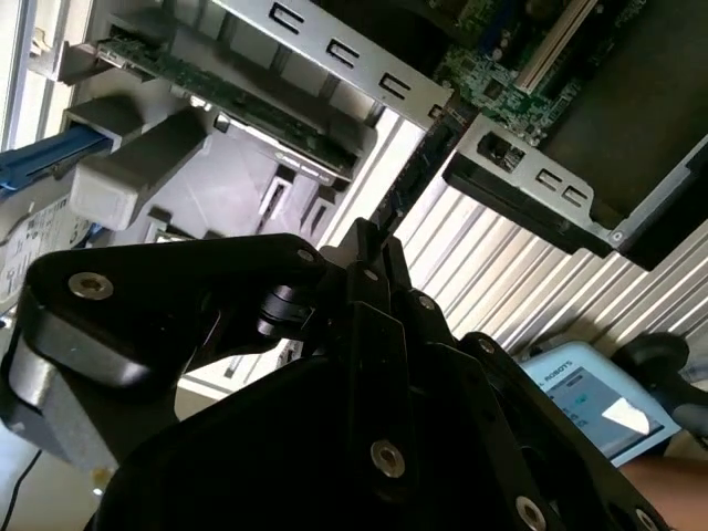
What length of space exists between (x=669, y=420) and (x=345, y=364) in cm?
53.7

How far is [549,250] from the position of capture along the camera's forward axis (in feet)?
1.288

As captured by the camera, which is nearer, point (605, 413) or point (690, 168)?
point (690, 168)

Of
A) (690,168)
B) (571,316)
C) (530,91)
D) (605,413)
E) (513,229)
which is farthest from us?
(605,413)

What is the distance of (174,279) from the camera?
83 millimetres

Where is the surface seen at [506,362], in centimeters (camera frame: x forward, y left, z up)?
(11.3, -4.0, -2.5)

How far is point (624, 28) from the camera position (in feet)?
0.959

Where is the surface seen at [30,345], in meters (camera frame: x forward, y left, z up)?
(0.069, 0.051, -0.013)

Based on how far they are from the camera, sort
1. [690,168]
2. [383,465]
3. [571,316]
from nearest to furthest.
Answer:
[383,465]
[690,168]
[571,316]

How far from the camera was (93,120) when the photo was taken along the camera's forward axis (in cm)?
29.1

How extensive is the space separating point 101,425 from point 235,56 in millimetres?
302

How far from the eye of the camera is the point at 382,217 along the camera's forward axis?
0.496ft

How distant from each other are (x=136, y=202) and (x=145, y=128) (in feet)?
0.452

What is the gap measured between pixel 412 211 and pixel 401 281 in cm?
24.8

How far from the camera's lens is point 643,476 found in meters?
0.638

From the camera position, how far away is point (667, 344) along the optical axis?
45.9 cm

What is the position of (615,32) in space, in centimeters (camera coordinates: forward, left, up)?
(29.4, -17.8, 15.7)

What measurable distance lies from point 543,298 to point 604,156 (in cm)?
18.3

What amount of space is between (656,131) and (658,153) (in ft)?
0.057

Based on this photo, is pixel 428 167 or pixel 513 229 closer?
pixel 428 167

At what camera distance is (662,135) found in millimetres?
235

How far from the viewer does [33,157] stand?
0.792ft

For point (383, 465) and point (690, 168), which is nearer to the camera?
point (383, 465)
